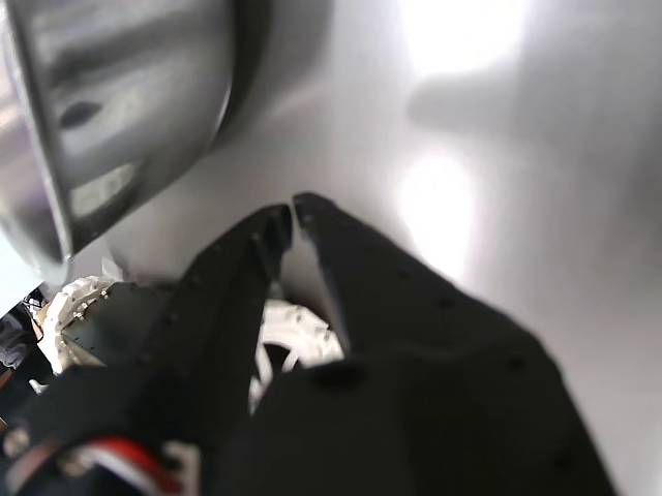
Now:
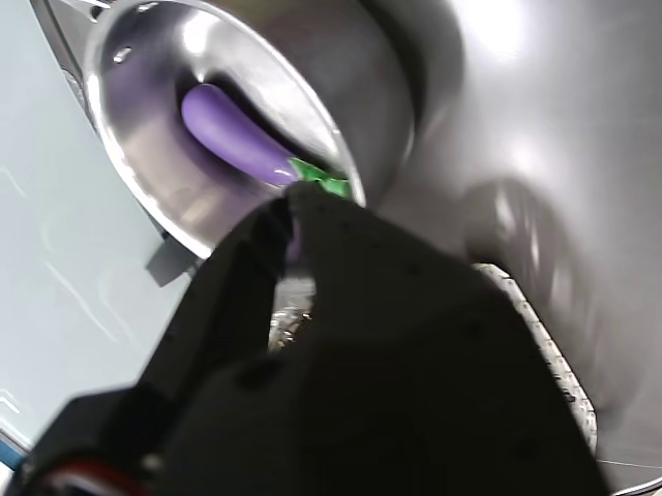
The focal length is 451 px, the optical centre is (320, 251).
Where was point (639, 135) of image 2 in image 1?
[582, 203]
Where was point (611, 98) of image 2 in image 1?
[553, 130]
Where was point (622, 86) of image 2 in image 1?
[579, 115]
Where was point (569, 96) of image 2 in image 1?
[479, 105]
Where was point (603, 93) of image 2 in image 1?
[541, 117]
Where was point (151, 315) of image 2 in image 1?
out of view
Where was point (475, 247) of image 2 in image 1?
[290, 280]
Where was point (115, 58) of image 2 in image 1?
out of view
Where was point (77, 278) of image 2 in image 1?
out of view
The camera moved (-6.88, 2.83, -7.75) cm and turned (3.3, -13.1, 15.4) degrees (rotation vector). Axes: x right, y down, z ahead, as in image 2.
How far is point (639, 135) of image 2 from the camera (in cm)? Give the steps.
Same point in image 1: (582, 203)
Lens distortion: too large to triangulate
Depth ≈ 18.3 cm
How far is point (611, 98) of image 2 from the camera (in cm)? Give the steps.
Same point in image 1: (553, 130)
Lens distortion: too large to triangulate
Depth ≈ 18.2 cm
